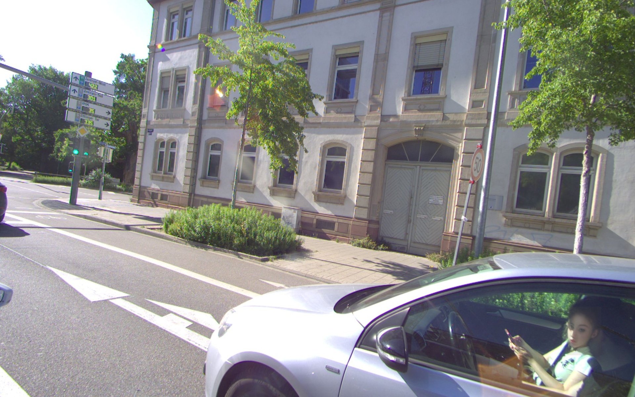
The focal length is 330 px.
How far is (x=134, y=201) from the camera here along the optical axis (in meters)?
19.9

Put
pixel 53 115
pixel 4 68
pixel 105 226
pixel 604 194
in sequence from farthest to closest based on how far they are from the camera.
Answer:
pixel 53 115 > pixel 4 68 > pixel 105 226 > pixel 604 194

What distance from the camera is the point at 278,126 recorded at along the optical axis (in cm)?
986

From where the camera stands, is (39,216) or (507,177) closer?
(507,177)

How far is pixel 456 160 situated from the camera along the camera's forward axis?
1090 centimetres

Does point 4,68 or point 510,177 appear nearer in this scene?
point 510,177

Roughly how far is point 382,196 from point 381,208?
47 cm

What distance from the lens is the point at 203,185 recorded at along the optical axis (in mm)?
17300

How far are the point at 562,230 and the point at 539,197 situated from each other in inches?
43.5

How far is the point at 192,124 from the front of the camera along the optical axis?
17504 mm

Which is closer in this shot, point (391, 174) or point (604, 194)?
point (604, 194)

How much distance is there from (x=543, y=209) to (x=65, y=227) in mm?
14048

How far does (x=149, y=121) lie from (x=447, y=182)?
17.4 meters

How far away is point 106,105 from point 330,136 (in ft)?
37.7

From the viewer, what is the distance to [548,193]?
9629 millimetres

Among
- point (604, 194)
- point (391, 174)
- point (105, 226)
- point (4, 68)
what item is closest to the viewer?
point (604, 194)

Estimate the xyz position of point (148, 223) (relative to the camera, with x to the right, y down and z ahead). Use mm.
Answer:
(-6155, 555, 11813)

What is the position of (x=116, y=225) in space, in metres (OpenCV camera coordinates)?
(-6.69, 0.56, 10.80)

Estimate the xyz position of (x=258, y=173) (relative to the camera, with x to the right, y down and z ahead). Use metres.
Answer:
(-2.86, -1.55, 15.32)

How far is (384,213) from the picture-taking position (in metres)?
12.6

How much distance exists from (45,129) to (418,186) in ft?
228

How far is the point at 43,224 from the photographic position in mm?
9227

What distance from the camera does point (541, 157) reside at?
9886 millimetres
